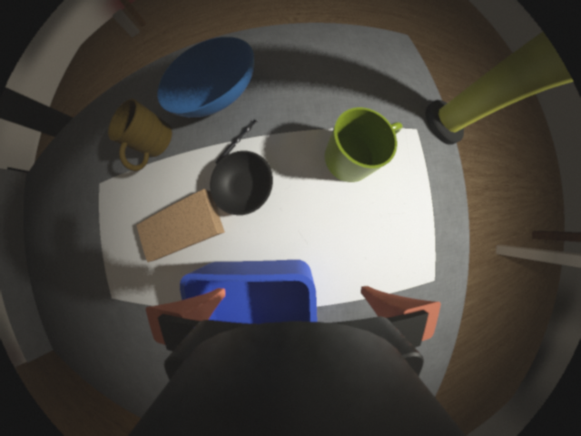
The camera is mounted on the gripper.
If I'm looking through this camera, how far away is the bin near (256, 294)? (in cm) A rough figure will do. 27 cm or so.
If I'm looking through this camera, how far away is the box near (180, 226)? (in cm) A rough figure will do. 25 cm or so.
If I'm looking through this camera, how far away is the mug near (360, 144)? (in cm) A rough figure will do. 27 cm or so.
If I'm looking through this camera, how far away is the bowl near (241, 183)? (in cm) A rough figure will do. 27 cm or so.
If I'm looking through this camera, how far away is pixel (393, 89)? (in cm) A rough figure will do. 27 cm or so.
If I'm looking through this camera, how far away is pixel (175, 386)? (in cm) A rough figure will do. 2 cm or so.
